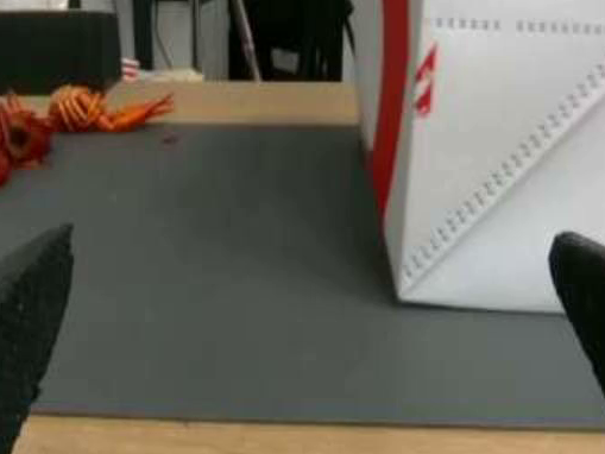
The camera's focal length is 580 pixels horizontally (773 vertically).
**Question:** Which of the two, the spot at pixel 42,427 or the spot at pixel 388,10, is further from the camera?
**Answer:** The spot at pixel 388,10

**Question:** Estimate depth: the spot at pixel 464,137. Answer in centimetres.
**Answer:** Around 25.0 cm

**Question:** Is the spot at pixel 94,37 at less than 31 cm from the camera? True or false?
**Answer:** False

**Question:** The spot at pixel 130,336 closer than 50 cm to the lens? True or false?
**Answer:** True

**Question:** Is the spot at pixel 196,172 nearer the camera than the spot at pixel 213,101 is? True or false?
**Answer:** True

